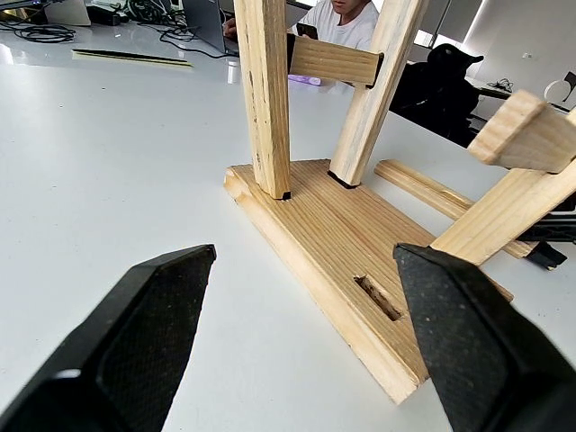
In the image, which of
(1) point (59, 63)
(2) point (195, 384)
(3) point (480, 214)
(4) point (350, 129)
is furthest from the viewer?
(1) point (59, 63)

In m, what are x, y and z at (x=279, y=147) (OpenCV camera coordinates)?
(-0.014, -0.071, 0.223)

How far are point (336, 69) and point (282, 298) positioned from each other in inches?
7.41

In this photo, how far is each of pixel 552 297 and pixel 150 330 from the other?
1.180 feet

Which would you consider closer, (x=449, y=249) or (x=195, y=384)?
(x=195, y=384)

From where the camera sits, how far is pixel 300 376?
155 mm

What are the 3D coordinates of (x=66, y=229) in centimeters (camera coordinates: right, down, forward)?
(-16.4, -0.3, 19.5)

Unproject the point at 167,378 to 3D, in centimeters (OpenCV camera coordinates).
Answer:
(-3.2, 3.6, 6.8)

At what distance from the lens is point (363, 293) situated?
18.3cm

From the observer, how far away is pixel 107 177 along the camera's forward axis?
0.819 feet

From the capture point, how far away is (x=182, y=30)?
955mm

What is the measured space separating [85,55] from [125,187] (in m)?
0.47

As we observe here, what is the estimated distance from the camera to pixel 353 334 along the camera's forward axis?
173 mm

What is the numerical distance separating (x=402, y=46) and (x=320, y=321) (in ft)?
0.77

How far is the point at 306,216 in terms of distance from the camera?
238 mm

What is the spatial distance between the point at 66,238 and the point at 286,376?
17.6 centimetres

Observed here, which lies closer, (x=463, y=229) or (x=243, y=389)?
(x=243, y=389)

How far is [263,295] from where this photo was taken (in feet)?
0.63

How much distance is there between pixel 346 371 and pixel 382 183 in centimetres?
27.8

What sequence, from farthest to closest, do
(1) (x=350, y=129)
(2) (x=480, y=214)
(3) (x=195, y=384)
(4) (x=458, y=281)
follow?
(1) (x=350, y=129)
(2) (x=480, y=214)
(3) (x=195, y=384)
(4) (x=458, y=281)

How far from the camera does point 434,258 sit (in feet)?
0.25

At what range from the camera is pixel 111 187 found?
0.24 m
